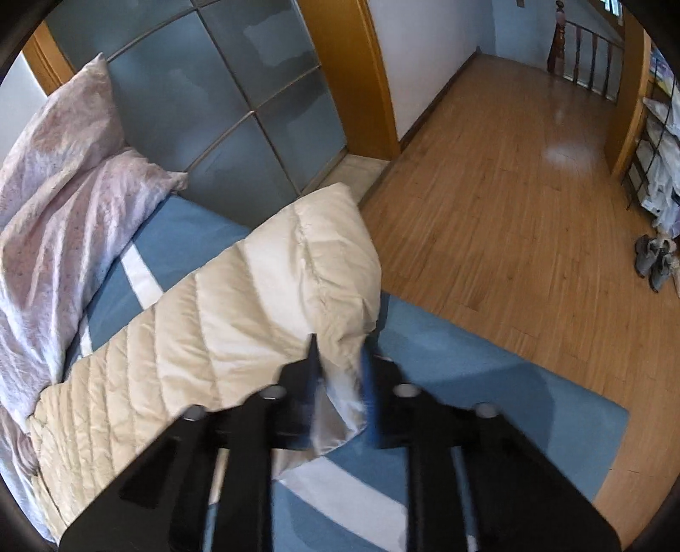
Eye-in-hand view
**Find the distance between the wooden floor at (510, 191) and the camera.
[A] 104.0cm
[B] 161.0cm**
[A]

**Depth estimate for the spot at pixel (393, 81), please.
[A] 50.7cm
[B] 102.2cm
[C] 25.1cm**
[B]

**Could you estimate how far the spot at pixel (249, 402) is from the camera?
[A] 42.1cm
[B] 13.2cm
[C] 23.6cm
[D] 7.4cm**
[D]

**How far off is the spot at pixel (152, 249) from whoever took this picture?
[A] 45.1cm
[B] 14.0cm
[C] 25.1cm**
[C]

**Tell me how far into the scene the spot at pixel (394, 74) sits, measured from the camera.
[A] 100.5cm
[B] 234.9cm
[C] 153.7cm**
[A]

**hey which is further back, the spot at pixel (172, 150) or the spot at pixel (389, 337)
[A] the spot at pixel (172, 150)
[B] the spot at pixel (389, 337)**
[A]

